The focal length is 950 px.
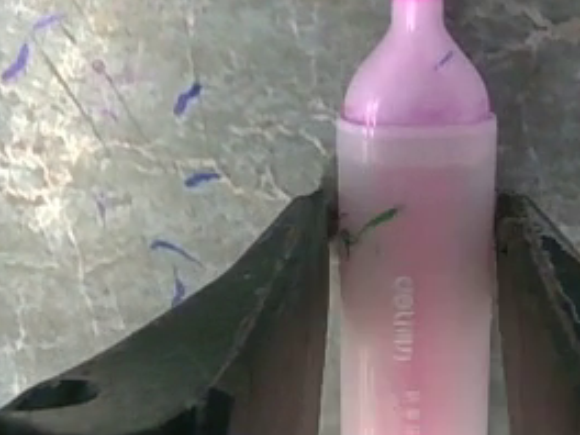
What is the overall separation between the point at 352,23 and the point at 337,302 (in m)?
0.044

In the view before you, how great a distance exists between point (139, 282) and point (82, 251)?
11 millimetres

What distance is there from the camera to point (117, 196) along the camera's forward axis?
0.161 m

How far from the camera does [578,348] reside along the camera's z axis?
8.5 cm

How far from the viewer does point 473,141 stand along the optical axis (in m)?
0.132

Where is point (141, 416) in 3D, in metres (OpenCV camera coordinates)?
(-0.010, 0.013, 0.069)

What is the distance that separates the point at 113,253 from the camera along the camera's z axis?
165 millimetres

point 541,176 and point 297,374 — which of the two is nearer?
point 297,374

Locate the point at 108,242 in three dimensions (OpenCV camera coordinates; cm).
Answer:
(-2.9, 0.4, 16.4)

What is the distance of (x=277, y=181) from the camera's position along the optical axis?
0.156 meters

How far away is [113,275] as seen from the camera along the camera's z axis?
166 mm

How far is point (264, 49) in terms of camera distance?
0.486 ft

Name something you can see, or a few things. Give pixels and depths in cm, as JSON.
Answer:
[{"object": "pink pen", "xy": [416, 304], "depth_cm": 14.0}]

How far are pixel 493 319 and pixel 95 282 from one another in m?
0.067

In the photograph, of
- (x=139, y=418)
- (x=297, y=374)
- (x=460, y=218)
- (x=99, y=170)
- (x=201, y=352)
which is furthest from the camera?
(x=99, y=170)

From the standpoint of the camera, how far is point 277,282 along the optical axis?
0.106 meters

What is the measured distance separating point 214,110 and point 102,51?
0.065ft

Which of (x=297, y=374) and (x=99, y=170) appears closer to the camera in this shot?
(x=297, y=374)
